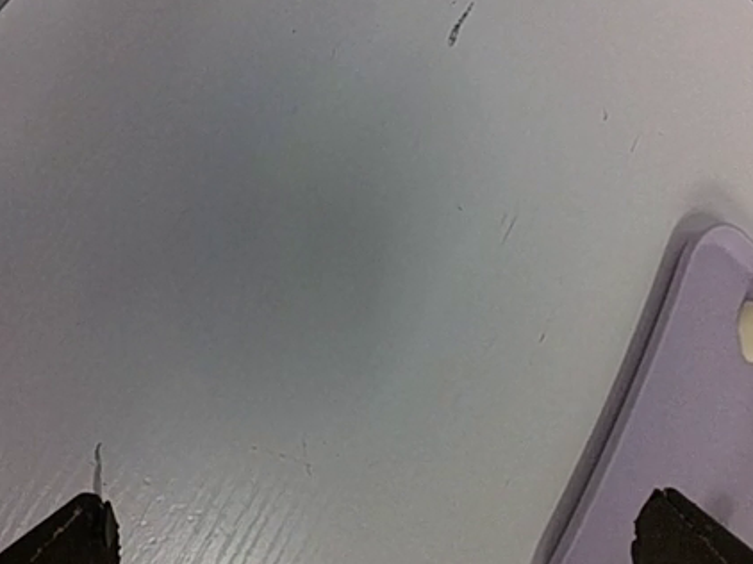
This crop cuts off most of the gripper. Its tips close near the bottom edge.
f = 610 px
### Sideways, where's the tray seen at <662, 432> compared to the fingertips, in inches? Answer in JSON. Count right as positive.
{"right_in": 5.3}

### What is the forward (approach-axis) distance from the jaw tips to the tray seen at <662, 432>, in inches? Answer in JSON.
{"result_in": 4.9}

